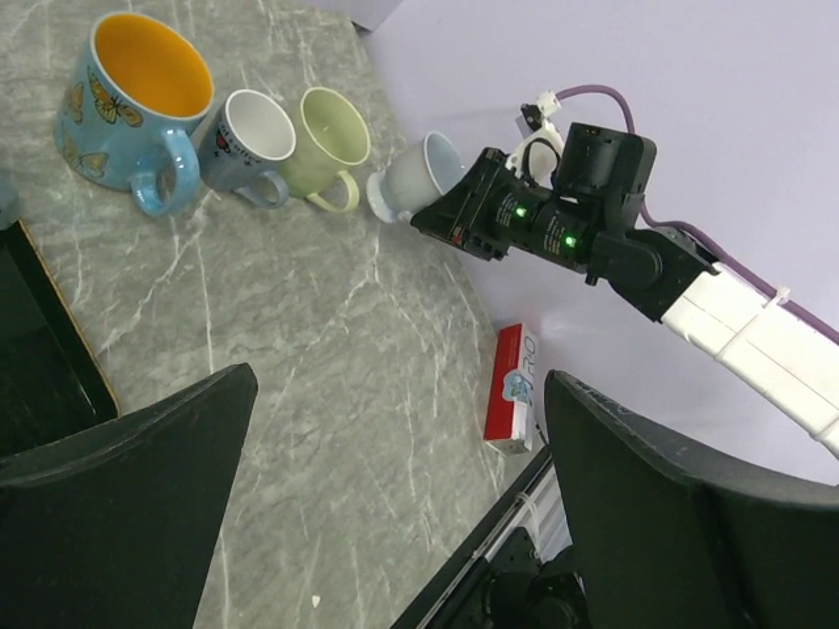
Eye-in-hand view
- the handle at pixel (176, 143) depth estimate (meters): 0.37
- the white mug at pixel (426, 171) span across (meters): 0.07
- approx. length of the white mug at pixel (426, 171) (meters): 0.12
- est. distance the handle at pixel (176, 143) to the white mug at pixel (426, 171) (meters): 0.25
- depth reading for the white mug at pixel (426, 171) (meters): 0.54
